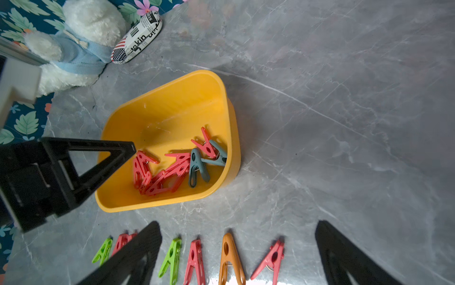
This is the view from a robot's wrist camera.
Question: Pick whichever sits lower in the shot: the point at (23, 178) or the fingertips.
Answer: The fingertips.

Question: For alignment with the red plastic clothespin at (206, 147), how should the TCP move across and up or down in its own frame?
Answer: Left: 45 mm, down: 38 mm.

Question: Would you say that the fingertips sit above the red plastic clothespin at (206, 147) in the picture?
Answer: No.

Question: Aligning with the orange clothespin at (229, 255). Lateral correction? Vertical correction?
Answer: Left: 5 mm, down: 127 mm.

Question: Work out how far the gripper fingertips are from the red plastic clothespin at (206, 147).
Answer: ~171 mm.

